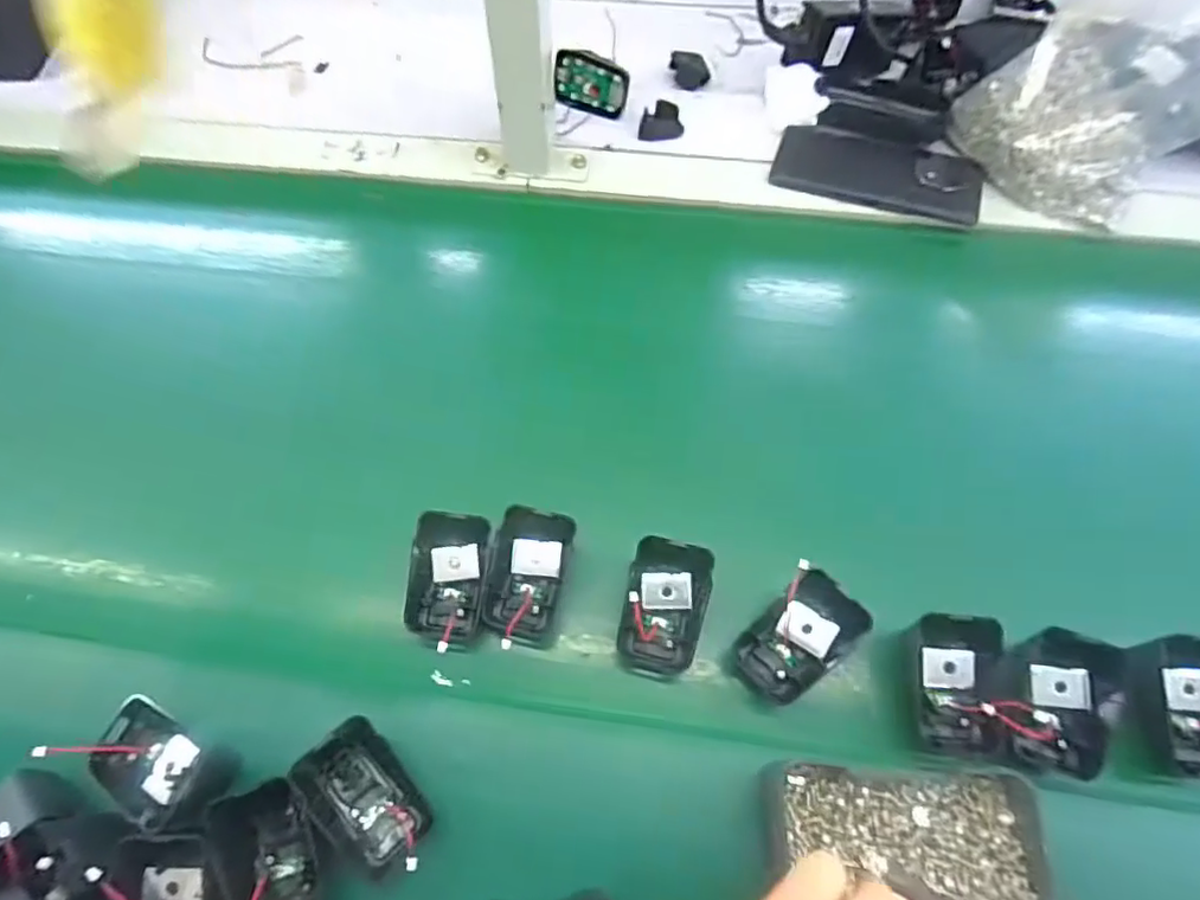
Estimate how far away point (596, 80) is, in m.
0.590
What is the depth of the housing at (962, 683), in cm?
36.2
